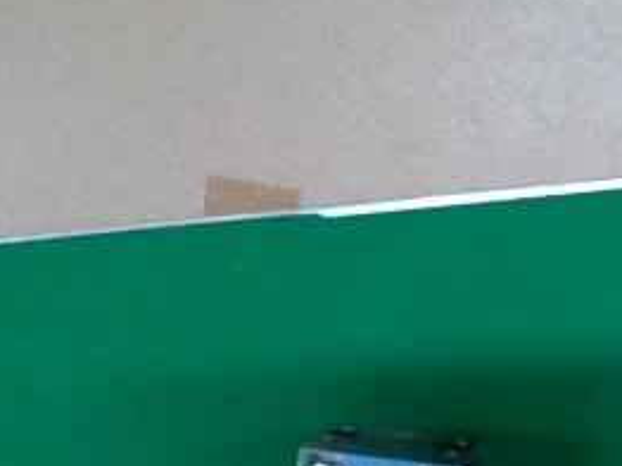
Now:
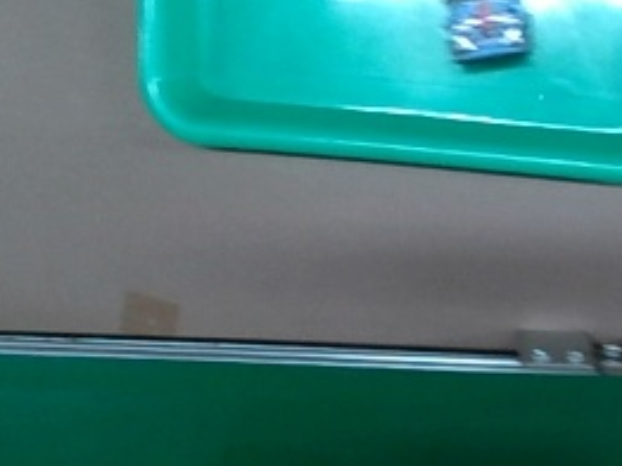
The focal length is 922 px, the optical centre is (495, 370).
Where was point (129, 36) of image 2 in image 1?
out of view
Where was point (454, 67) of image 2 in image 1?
out of view
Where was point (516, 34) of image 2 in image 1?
out of view
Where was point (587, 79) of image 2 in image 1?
out of view
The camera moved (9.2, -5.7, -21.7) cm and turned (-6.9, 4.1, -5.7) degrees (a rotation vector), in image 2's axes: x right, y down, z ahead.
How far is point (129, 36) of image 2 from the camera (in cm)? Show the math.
In image 1: out of view, so can't triangulate
Depth ≈ 43.5 cm
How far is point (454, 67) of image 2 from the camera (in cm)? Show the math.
In image 1: out of view, so can't triangulate
Depth ≈ 42.9 cm
